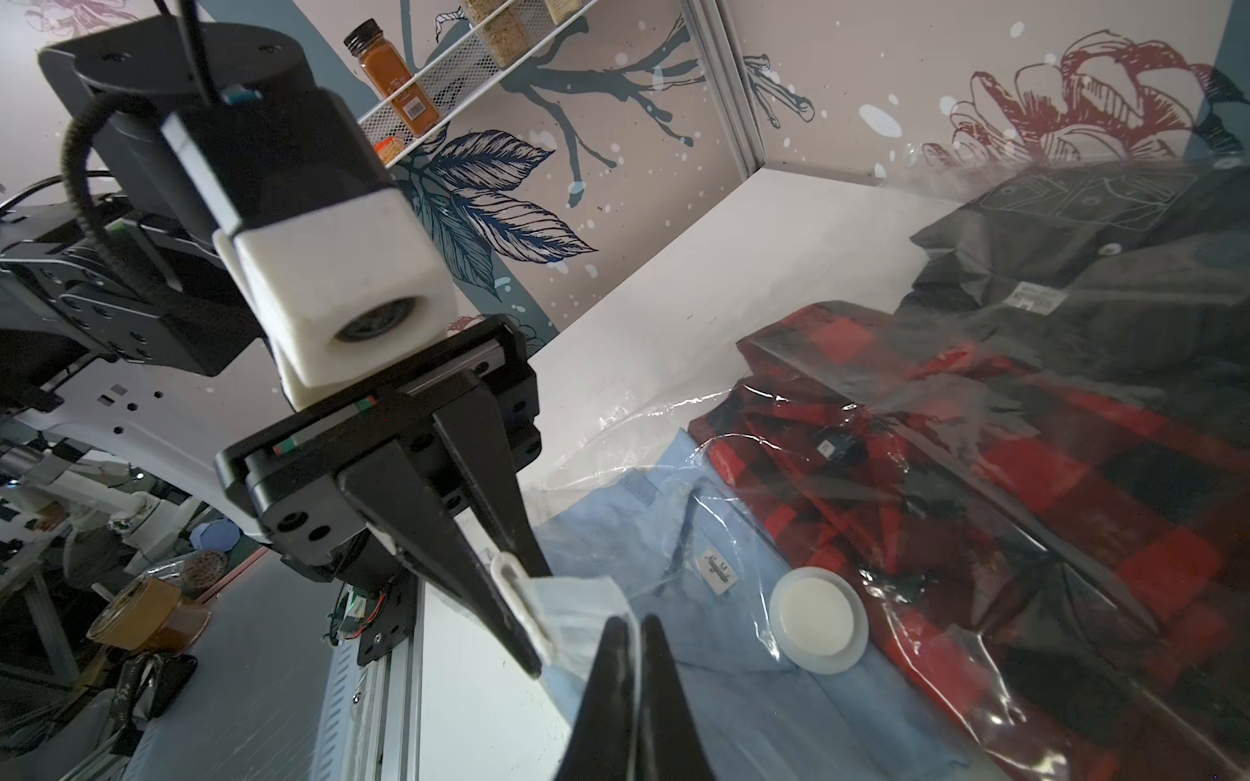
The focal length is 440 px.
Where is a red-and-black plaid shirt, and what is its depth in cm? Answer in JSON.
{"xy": [1100, 676], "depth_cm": 19.2}
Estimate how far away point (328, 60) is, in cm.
55.0
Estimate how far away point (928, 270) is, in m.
0.404
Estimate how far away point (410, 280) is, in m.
0.077
